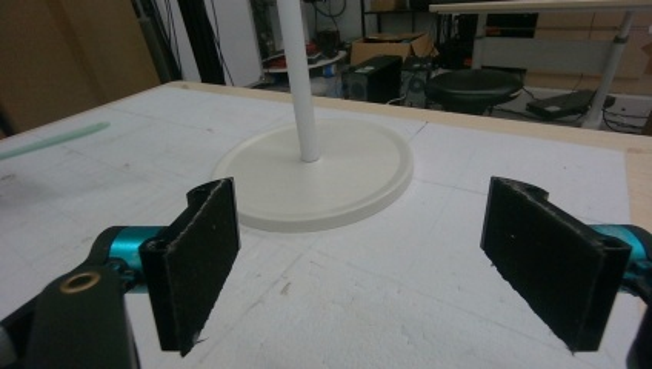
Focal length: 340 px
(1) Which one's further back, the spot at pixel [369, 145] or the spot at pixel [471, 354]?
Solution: the spot at pixel [369, 145]
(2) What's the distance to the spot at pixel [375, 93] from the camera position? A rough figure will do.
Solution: approx. 1732 mm
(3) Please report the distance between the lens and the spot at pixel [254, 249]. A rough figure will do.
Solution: approx. 256 mm
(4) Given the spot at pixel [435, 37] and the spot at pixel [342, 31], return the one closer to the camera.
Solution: the spot at pixel [435, 37]
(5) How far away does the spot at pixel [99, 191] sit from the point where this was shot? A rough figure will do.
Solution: approx. 363 mm
